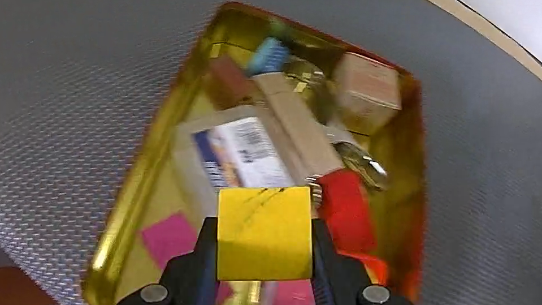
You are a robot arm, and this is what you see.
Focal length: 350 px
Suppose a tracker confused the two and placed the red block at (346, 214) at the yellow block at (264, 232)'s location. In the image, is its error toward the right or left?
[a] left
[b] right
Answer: [a]
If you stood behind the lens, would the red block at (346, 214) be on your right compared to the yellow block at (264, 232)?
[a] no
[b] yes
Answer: [b]
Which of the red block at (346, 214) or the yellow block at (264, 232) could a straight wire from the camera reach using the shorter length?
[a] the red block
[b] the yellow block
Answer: [b]
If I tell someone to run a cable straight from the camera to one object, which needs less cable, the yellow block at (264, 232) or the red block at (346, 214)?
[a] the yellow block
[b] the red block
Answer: [a]
